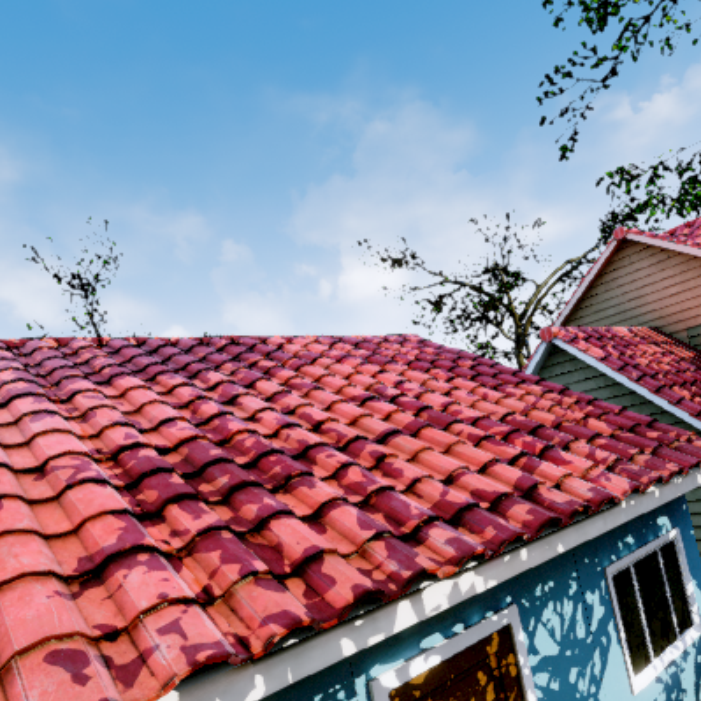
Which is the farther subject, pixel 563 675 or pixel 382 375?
pixel 382 375

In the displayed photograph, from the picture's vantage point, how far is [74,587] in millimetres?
3156

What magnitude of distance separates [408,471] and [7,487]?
3.06 metres

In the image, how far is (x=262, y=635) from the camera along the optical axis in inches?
114

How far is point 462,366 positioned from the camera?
32.1ft

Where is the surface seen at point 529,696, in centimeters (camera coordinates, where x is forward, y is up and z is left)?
(465, -313, -162)

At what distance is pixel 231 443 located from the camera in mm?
5320

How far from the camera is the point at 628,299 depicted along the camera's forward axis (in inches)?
630

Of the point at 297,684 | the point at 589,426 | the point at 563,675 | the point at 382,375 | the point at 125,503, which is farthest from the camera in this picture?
the point at 382,375

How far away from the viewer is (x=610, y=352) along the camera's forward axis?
38.6ft

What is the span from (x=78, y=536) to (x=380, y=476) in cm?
248

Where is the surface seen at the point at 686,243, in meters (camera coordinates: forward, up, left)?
(14.54, 2.74, -8.83)

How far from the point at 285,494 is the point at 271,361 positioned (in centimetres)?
383

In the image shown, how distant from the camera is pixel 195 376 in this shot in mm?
7140

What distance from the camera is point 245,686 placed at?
275cm

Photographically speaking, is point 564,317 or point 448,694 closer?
point 448,694

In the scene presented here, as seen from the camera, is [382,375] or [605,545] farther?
[382,375]

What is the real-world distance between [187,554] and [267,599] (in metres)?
0.77

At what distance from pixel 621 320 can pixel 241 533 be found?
1524cm

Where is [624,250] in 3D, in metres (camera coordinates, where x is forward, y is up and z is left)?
(16.12, 2.81, -7.96)

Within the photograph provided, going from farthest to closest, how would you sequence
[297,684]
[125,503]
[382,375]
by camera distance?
[382,375], [125,503], [297,684]

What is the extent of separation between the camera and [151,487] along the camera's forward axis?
4215mm

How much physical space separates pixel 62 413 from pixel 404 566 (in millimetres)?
3686
